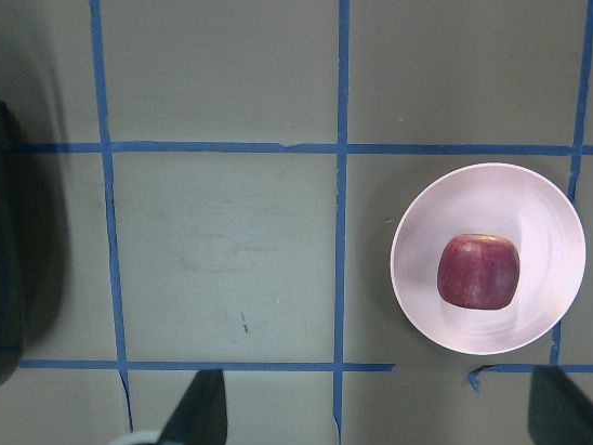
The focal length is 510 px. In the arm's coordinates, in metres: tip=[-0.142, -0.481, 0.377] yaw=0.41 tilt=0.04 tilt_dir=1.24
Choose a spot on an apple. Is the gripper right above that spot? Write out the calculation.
Apple: pixel (478, 271)
Where the gripper would land: (350, 231)
Offset right in the picture ≈ 0.114 m
Offset up in the picture ≈ -0.030 m
Picture right, in the arm's axes = (cos(yaw), sin(yaw)) = (cos(0.41), sin(0.41)) = (0.917, 0.399)
Picture up, in the arm's axes = (-sin(yaw), cos(yaw)) = (-0.399, 0.917)
Move = offset right * picture right + offset up * picture up = 0.114 * (0.917, 0.399) + (-0.030) * (-0.399, 0.917) = (0.117, 0.018) m
Goal = tip + move = (-0.142, -0.481) + (0.117, 0.018) = (-0.025, -0.463) m
Length of the move = sqrt(0.117^2 + 0.018^2) = 0.118 m
Lined up (within 0.02 m)? 0.118 >= 0.02, so no
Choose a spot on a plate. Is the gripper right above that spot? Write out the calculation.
Plate: pixel (530, 211)
Where the gripper would land: (350, 231)
Offset right in the picture ≈ 0.182 m
Offset up in the picture ≈ 0.017 m
Picture right, in the arm's axes = (cos(yaw), sin(yaw)) = (cos(0.41), sin(0.41)) = (0.917, 0.399)
Picture up, in the arm's axes = (-sin(yaw), cos(yaw)) = (-0.399, 0.917)
Move = offset right * picture right + offset up * picture up = 0.182 * (0.917, 0.399) + 0.017 * (-0.399, 0.917) = (0.160, 0.088) m
Goal = tip + move = (-0.142, -0.481) + (0.160, 0.088) = (0.018, -0.393) m
Length of the move = sqrt(0.160^2 + 0.088^2) = 0.183 m
Lined up (within 0.02 m)? 0.183 >= 0.02, so no
